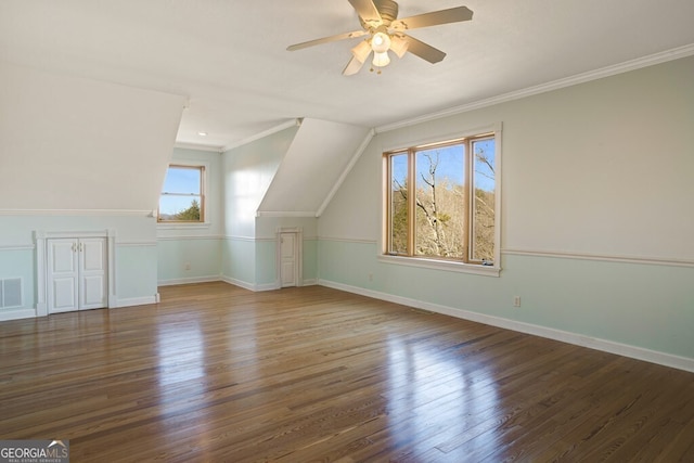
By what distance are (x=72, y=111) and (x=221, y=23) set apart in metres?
2.31

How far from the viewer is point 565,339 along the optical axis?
3988mm

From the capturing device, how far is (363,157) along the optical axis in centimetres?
632

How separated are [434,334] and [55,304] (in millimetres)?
4660

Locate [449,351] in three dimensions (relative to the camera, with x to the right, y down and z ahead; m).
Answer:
(0.94, 1.11, 3.72)

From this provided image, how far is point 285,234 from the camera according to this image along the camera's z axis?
6996 mm

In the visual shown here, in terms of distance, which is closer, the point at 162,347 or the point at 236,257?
the point at 162,347

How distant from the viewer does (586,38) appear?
3037mm

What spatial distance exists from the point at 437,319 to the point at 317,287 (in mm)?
2697

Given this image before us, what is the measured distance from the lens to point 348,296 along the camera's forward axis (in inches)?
248

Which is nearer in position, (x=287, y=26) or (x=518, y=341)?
(x=287, y=26)

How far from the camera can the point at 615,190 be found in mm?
3643

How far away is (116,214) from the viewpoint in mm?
5445

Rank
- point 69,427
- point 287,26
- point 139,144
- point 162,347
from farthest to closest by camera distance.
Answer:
point 139,144 > point 162,347 > point 287,26 > point 69,427

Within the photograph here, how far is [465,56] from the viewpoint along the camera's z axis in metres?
3.39

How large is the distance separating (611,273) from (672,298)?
48cm

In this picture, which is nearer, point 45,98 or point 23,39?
point 23,39

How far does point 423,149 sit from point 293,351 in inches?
129

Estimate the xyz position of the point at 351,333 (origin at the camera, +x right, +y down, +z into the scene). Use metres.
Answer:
(0.05, 1.09, 4.32)

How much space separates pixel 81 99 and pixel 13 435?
3.11m

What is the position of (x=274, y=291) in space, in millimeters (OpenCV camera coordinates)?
(-1196, 990, 6723)

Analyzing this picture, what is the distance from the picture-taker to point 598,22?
2783 millimetres

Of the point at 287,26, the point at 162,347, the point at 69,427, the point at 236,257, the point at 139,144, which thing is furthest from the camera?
the point at 236,257
